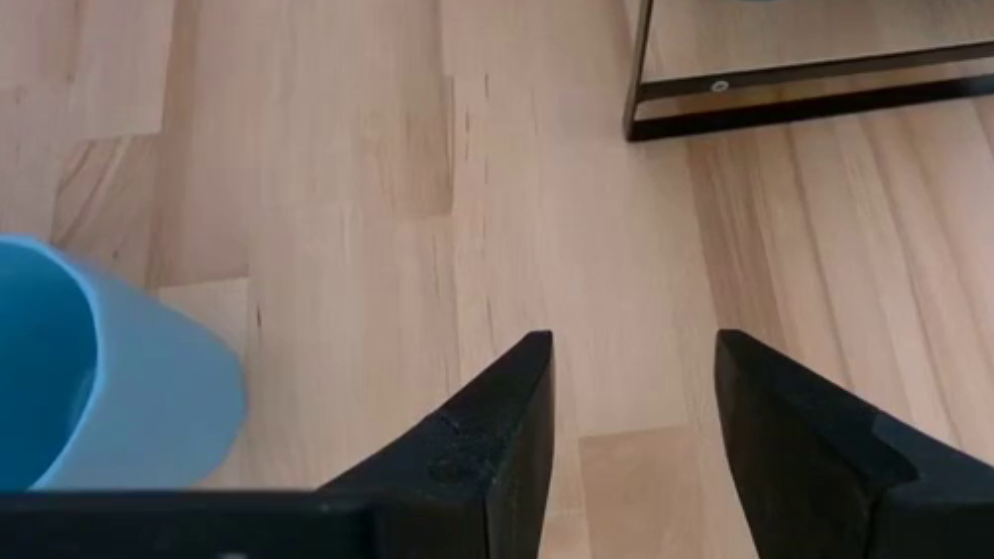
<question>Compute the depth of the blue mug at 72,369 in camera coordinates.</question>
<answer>Maybe 258 mm.</answer>
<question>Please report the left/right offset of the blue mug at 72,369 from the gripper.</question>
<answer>Just about 218 mm to the left.</answer>
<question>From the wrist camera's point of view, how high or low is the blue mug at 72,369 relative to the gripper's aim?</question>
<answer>Should be 82 mm down.</answer>
